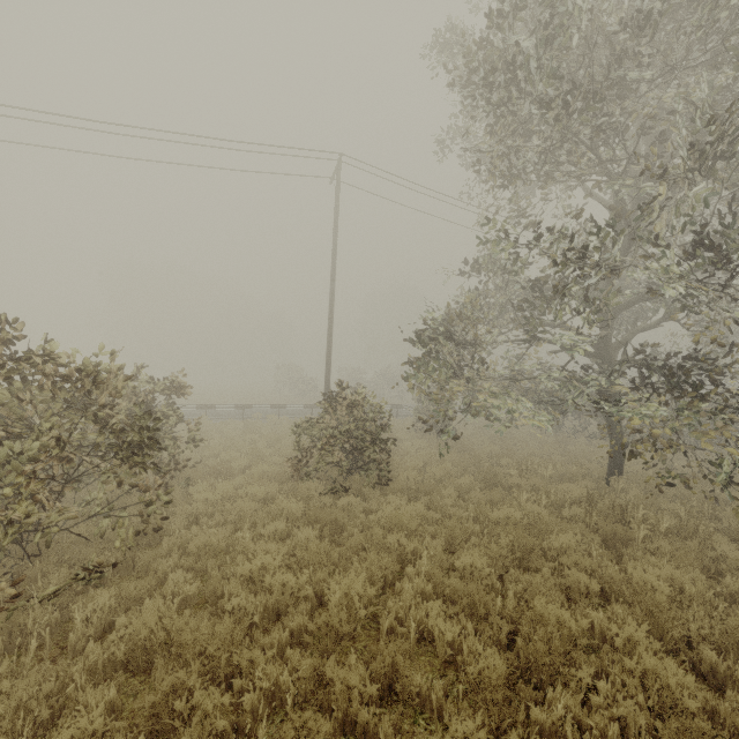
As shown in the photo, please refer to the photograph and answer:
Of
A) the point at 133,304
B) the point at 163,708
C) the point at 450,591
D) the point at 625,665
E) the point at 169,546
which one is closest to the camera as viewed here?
the point at 163,708

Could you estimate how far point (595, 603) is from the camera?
5320 mm

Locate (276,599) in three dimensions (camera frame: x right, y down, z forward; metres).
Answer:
(-1.39, 3.43, 5.51)

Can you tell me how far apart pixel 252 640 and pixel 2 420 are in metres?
4.58

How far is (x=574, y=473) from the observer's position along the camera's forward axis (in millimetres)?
11211

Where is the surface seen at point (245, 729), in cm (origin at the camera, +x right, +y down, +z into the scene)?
(-115, 333, 342)

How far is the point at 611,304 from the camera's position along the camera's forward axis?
795 centimetres

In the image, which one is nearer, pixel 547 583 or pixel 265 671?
pixel 265 671

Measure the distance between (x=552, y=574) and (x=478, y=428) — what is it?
12.2 m

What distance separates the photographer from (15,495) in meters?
4.90

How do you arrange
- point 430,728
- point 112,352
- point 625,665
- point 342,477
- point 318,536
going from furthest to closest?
point 342,477 → point 318,536 → point 112,352 → point 625,665 → point 430,728

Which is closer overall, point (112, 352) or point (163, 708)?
point (163, 708)

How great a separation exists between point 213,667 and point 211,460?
804 cm

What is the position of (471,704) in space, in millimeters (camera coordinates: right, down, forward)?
(1075, 3530, 3889)

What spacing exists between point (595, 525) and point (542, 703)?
165 inches

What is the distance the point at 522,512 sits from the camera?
830cm

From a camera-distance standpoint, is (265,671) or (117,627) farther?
(117,627)

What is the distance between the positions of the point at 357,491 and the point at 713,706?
6849mm

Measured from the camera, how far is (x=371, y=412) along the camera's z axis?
9852mm
